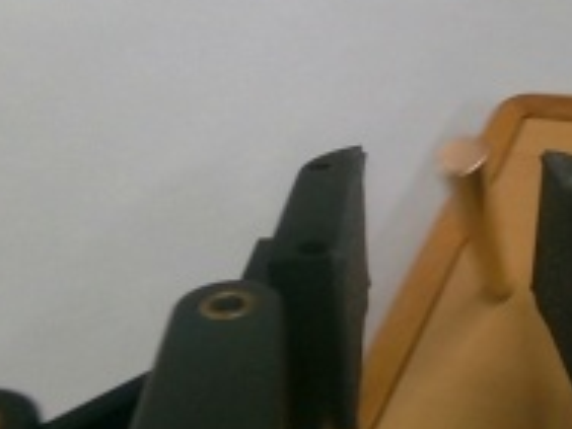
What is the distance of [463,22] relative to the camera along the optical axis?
0.656ft

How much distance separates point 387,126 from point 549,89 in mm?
54

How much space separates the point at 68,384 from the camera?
140 millimetres

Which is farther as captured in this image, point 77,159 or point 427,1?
point 427,1

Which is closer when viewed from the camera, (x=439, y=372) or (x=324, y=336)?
(x=324, y=336)

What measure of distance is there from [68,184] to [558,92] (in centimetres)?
13.6

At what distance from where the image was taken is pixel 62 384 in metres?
0.140

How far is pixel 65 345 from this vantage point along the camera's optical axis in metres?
0.144

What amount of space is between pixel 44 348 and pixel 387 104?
10.2 cm

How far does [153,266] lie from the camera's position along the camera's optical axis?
0.504ft

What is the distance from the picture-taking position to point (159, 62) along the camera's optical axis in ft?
0.598

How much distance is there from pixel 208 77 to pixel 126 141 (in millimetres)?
28

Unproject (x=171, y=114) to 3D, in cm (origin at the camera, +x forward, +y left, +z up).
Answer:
(17.4, 2.8, 2.5)

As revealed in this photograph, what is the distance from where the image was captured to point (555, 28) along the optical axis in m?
0.202

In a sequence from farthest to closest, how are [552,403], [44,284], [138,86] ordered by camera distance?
[138,86] → [44,284] → [552,403]

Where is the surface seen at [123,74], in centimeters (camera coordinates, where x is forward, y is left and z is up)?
(17.9, 4.0, 3.6)

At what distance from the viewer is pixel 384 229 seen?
0.162 meters

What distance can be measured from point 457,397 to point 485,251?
3.0 centimetres

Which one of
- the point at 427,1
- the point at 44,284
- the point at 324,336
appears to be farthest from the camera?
the point at 427,1

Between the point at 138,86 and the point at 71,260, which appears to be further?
the point at 138,86

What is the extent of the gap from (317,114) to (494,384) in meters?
0.085

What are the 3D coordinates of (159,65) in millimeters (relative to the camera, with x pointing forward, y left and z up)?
(182, 32, 39)

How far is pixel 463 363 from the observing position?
5.28 inches
